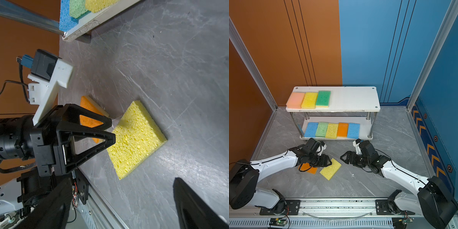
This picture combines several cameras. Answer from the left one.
finger-to-sponge at pixel 135,136 gap (centimeters):
11.6
